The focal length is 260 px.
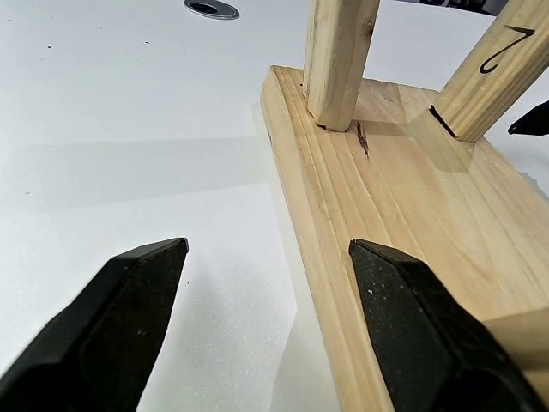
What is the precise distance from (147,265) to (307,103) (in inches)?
5.51

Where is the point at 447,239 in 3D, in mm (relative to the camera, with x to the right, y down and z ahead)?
(84, 7, 127)

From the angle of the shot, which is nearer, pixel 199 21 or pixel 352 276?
pixel 352 276

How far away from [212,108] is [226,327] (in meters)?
0.16

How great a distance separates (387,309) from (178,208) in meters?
0.11

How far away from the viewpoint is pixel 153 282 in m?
0.08

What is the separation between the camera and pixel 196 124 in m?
0.18

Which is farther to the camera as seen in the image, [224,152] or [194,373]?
[224,152]

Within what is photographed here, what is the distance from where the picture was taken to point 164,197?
0.14m

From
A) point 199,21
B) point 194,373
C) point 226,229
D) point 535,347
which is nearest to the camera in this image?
point 535,347

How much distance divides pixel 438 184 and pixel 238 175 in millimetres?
120

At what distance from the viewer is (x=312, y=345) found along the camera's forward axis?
11.3cm

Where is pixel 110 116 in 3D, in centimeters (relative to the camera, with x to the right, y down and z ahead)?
(-10.6, -7.0, 16.8)

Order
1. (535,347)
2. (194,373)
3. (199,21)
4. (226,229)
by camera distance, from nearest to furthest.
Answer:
(535,347), (194,373), (226,229), (199,21)

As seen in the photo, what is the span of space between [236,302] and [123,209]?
0.244ft

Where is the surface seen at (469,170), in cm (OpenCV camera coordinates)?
(12.5, -3.5, 16.7)

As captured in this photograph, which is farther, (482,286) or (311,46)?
(311,46)

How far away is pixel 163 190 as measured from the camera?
5.66 inches

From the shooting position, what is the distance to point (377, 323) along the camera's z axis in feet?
0.25

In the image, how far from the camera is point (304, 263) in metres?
0.12

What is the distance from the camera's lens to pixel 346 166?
5.55 inches

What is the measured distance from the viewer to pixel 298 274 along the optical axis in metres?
0.13

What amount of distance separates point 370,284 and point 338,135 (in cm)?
10.3
